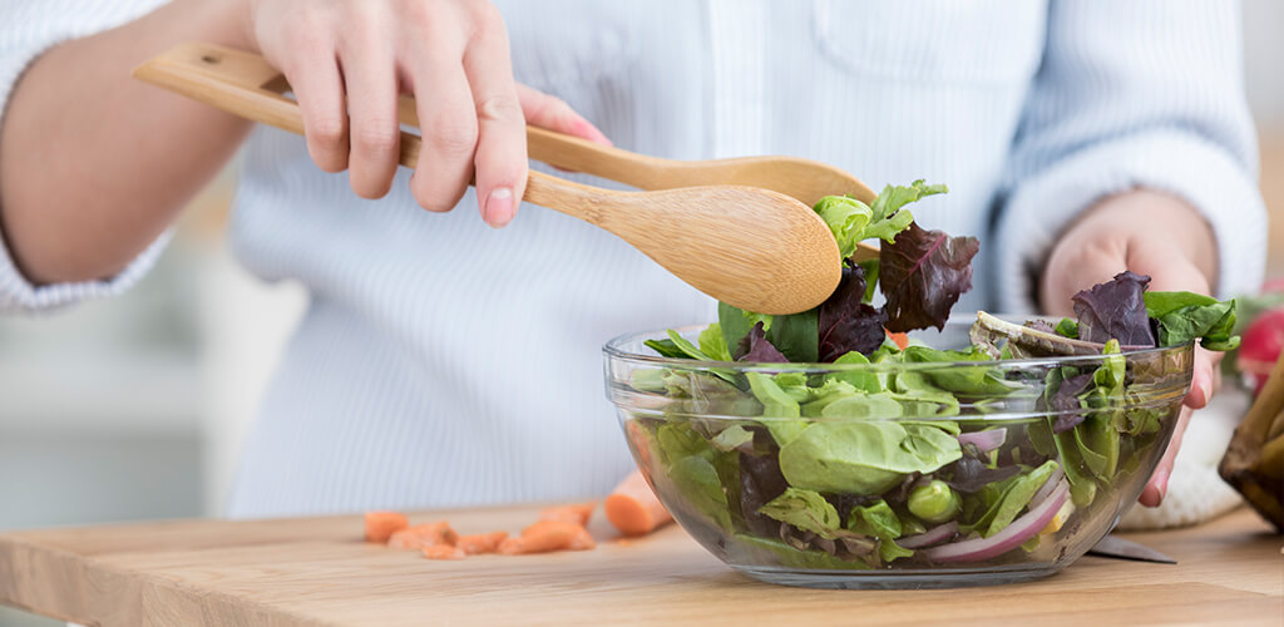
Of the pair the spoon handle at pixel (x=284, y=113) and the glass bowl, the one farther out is the spoon handle.
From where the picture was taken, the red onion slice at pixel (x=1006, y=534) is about 0.629 meters away.
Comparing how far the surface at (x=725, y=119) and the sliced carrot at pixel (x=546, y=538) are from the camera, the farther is the surface at (x=725, y=119).
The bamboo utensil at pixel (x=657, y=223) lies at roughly 0.681 meters from the camera.
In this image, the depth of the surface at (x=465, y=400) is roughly 0.997 meters.
